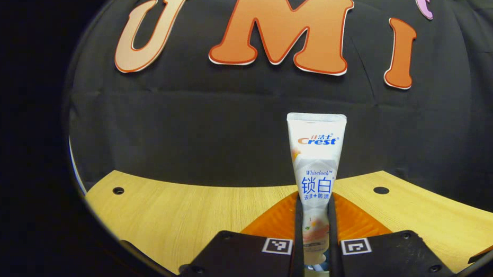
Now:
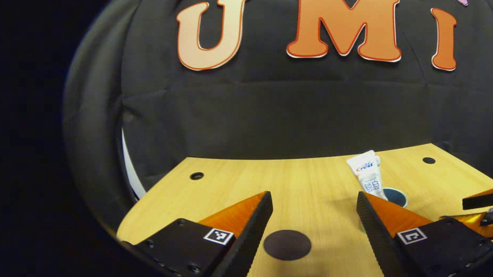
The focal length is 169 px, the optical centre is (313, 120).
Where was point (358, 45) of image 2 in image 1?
[294, 53]
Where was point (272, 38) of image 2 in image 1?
[200, 40]
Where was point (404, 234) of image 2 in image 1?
on the gripper
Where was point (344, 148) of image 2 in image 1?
[275, 174]
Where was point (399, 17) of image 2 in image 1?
[350, 24]
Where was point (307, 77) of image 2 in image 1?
[228, 88]
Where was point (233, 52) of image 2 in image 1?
[156, 54]
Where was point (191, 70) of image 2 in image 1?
[120, 72]
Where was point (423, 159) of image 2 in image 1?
[374, 188]
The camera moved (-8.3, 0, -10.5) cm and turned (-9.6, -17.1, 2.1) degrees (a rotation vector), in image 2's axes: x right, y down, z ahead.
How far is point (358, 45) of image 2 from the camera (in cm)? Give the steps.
Same point in image 1: (294, 53)
Lens distortion: too large to triangulate
Estimated depth ≈ 48.7 cm
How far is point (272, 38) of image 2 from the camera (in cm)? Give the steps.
Same point in image 1: (200, 40)
Lens distortion: too large to triangulate
Estimated depth ≈ 46.5 cm
